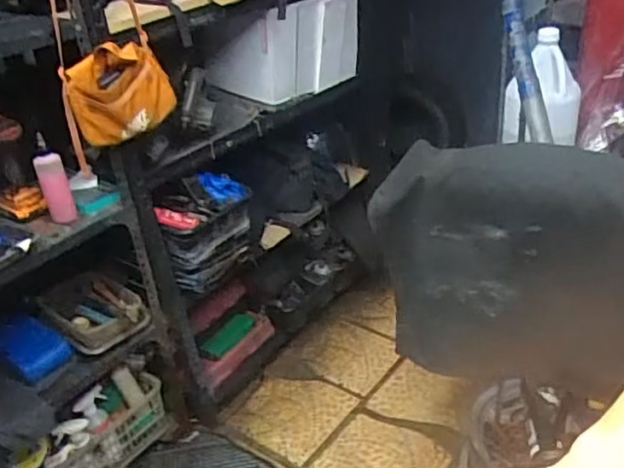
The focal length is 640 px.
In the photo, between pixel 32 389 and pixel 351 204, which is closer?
pixel 32 389

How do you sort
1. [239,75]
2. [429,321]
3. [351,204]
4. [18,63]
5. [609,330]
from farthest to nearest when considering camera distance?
[351,204], [239,75], [18,63], [429,321], [609,330]

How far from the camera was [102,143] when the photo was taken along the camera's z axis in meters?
1.308

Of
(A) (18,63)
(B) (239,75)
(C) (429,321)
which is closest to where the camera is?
(C) (429,321)

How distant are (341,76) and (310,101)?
0.552ft

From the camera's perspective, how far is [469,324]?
875mm

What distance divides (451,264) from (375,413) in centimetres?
107.8

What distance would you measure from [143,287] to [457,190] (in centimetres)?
104.7

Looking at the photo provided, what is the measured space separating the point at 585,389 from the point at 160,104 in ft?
3.120

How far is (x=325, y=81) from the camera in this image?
189.1 centimetres

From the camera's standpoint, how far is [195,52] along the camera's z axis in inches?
58.73

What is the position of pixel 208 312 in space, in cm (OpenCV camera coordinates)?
(-30.5, 23.1, 189.5)

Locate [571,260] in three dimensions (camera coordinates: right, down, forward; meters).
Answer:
(0.306, 0.031, 0.754)

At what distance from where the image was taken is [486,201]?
783 millimetres

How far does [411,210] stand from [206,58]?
36.07 inches

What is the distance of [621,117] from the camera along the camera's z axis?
126.1 centimetres

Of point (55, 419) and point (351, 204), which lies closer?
point (55, 419)

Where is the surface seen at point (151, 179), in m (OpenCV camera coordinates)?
(-0.374, -0.126, 1.496)

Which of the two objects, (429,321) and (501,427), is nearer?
(429,321)

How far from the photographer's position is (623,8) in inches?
46.65

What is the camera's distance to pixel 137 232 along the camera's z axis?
1.483m

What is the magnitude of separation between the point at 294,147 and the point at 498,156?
3.785 feet

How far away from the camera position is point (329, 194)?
1.948m
